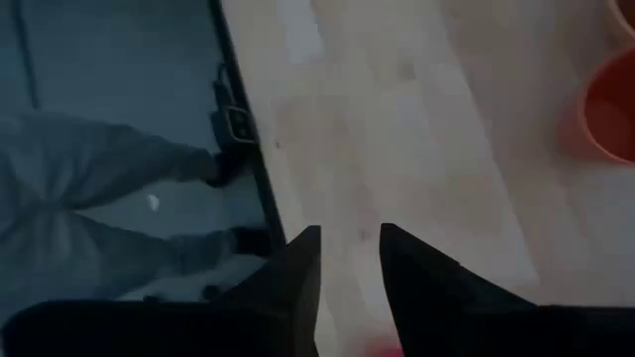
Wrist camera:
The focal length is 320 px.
* **the orange cup at (x=598, y=124) horizontal side vs hand:** right
* **depth reading for the orange cup at (x=598, y=124) (cm):** 25.1
